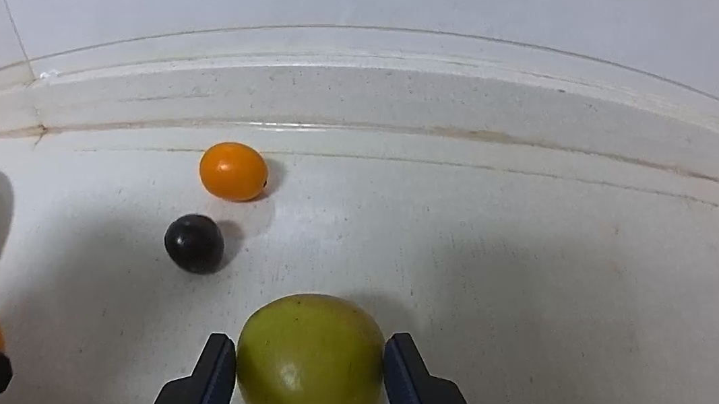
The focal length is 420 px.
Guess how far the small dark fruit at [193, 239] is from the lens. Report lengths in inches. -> 6.9 inches
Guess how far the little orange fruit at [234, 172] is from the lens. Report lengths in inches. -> 7.9 inches
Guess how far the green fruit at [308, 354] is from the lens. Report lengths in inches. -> 4.3 inches
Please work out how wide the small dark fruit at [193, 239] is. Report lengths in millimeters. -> 27 millimeters
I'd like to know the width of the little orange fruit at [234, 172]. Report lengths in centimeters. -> 3.5 centimeters
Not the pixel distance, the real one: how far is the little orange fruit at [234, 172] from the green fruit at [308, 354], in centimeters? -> 11.6 centimeters
